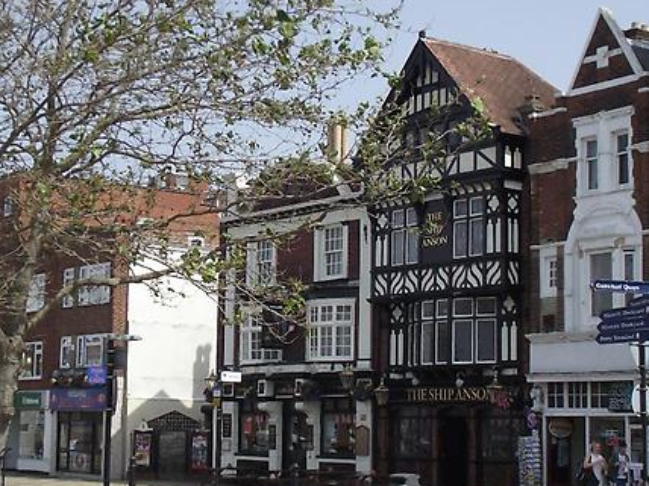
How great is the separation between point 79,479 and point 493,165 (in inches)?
945

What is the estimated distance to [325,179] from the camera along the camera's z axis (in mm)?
13659

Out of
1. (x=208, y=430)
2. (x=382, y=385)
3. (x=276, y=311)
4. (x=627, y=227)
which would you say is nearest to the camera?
(x=276, y=311)

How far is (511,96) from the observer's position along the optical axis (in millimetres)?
40022

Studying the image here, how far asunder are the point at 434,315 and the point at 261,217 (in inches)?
912

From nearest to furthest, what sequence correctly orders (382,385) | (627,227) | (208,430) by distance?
(627,227) < (382,385) < (208,430)

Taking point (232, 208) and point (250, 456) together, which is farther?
point (250, 456)

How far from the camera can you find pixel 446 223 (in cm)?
3791

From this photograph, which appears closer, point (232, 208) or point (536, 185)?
point (232, 208)

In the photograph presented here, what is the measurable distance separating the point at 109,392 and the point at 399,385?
599 inches

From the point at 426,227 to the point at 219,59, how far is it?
3.40 m

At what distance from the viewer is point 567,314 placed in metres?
34.4

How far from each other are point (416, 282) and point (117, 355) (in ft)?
48.7

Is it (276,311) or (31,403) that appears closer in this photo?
(276,311)

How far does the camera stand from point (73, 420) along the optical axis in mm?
54521

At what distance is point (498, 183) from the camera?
36730 millimetres

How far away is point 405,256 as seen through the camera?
39.6m

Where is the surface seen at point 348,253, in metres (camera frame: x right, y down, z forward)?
(0.76, 0.34, 41.93)

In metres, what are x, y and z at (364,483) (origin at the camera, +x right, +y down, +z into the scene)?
(1.21, 7.28, 39.01)

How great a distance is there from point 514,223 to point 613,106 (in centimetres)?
463

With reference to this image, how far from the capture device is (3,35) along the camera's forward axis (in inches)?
504

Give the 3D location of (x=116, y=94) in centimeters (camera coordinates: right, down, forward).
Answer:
(-203, -145, 1269)

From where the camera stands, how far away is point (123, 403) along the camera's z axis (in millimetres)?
47745
